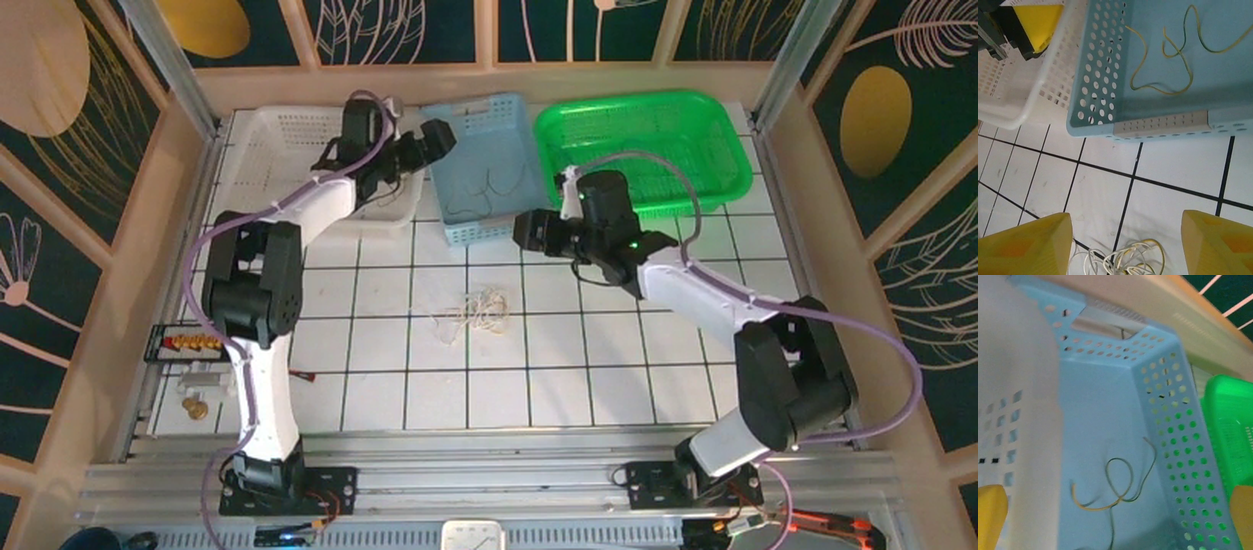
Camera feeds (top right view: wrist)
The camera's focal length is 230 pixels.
Depth reading at the white tiled table located at (1178, 189) in m? Answer: 0.232 m
Tell me how far into the scene the white perforated plastic basket located at (1012, 97) sits, measured from the camera. Report lengths in m. Answer: 0.515 m
How far is it from the white perforated plastic basket located at (1012, 97) over to the white tiled table located at (1178, 189) in m? Answer: 0.436 m
What's the depth to the point at (1223, 134) in m? Answer: 0.216 m
depth from camera for the point at (1058, 119)
Report lengths in m. Answer: 0.329 m
